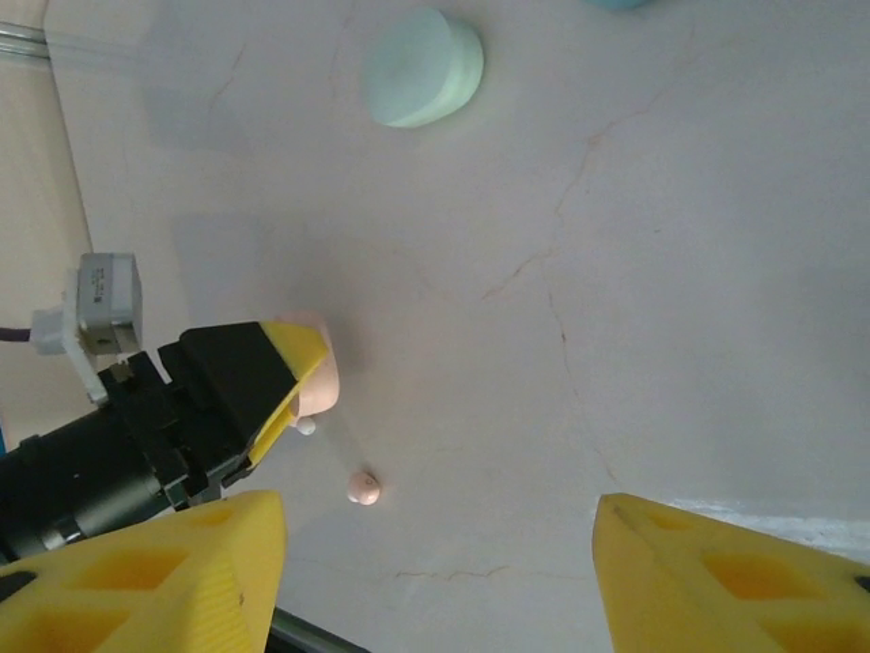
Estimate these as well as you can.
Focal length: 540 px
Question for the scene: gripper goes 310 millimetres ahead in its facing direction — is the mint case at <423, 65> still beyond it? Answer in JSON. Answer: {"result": false}
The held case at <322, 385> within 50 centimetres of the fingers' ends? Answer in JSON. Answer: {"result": true}
